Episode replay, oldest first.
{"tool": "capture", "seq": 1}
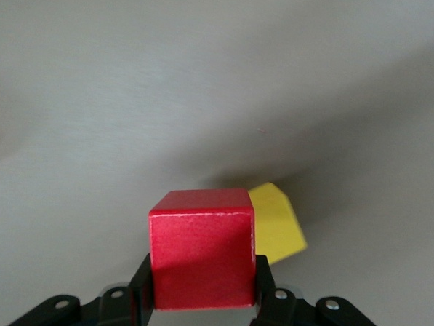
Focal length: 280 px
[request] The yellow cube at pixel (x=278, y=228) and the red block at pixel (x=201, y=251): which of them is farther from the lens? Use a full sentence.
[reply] Given the yellow cube at pixel (x=278, y=228) and the red block at pixel (x=201, y=251), the farther one from the lens is the yellow cube.
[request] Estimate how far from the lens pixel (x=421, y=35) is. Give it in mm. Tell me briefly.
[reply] Pixel (x=421, y=35) sits 257 mm from the camera.
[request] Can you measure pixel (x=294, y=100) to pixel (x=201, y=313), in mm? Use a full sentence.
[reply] The direct distance between pixel (x=294, y=100) and pixel (x=201, y=313) works out to 232 mm.
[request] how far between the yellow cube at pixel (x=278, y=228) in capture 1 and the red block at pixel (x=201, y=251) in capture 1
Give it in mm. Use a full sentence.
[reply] distance from the yellow cube at pixel (x=278, y=228) in capture 1 to the red block at pixel (x=201, y=251) in capture 1 is roughly 115 mm
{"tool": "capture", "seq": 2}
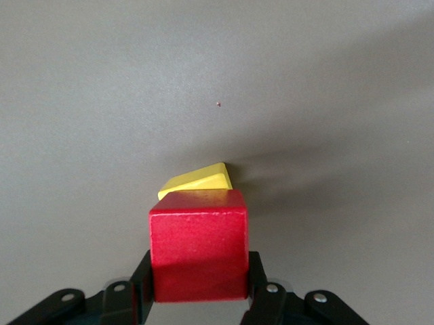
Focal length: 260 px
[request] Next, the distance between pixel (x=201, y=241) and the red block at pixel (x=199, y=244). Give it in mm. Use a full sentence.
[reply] The segment joining pixel (x=201, y=241) and the red block at pixel (x=199, y=244) has a length of 2 mm.
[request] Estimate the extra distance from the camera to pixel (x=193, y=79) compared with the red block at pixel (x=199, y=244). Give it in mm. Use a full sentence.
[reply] The difference in camera distance, pixel (x=193, y=79) minus the red block at pixel (x=199, y=244), is 87 mm.
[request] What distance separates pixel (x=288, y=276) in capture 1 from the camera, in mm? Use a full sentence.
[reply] The distance between the lens and pixel (x=288, y=276) in capture 1 is 286 mm.
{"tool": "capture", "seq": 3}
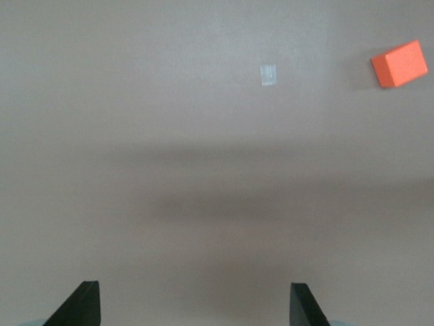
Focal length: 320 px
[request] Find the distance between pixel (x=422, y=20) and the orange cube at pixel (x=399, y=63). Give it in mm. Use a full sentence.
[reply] Taking depth into account, pixel (x=422, y=20) and the orange cube at pixel (x=399, y=63) are 94 mm apart.
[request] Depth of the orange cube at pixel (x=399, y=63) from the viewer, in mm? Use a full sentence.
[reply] From the viewpoint of this photo, the orange cube at pixel (x=399, y=63) is 471 mm away.
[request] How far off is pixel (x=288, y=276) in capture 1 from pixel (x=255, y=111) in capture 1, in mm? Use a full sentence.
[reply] The actual distance between pixel (x=255, y=111) in capture 1 and pixel (x=288, y=276) in capture 1 is close to 170 mm.
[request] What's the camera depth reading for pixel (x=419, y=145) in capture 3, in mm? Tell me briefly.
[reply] The scene depth at pixel (x=419, y=145) in capture 3 is 539 mm.
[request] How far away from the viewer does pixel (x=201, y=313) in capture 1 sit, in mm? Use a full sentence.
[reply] Looking through the camera, pixel (x=201, y=313) in capture 1 is about 288 mm away.
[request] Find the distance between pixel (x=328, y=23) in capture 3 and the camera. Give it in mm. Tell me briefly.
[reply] Pixel (x=328, y=23) in capture 3 is at a depth of 504 mm.
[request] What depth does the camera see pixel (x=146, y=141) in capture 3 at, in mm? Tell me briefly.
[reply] Pixel (x=146, y=141) in capture 3 sits 554 mm from the camera.
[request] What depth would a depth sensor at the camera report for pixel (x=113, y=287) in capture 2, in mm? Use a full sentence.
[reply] From the lens, pixel (x=113, y=287) in capture 2 is about 115 mm away.
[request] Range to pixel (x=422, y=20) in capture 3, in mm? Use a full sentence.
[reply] Pixel (x=422, y=20) in capture 3 has a depth from the camera of 498 mm.
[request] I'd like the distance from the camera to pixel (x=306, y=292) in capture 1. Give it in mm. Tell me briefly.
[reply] Pixel (x=306, y=292) in capture 1 sits 290 mm from the camera.
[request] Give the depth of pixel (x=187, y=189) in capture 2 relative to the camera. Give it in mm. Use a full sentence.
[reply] Pixel (x=187, y=189) in capture 2 lies at roughly 187 mm from the camera.
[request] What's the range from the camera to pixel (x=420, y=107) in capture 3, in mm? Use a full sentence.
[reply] Looking through the camera, pixel (x=420, y=107) in capture 3 is about 526 mm away.
